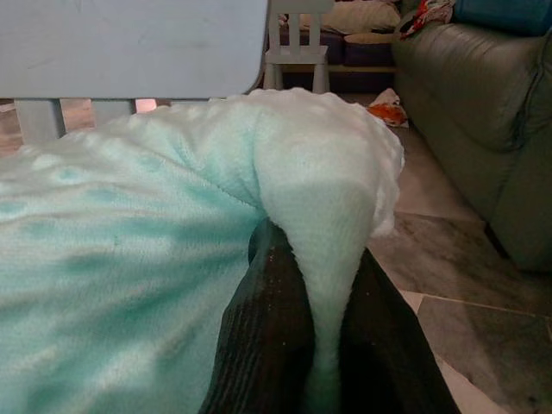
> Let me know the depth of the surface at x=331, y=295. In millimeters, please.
63 mm
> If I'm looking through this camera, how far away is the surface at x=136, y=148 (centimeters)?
12.9 cm
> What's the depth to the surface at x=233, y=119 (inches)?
4.4 in
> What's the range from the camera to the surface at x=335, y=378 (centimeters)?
6.3 cm
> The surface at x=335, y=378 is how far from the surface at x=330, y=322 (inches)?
0.4 in
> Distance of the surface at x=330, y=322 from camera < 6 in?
yes
